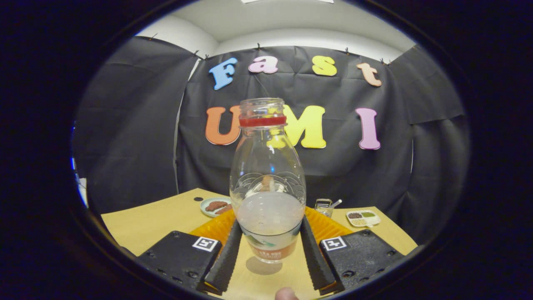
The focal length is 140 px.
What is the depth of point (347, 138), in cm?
67.2
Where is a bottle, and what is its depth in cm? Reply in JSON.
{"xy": [267, 177], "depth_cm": 8.6}
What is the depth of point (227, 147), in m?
0.857
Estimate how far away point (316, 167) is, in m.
0.703
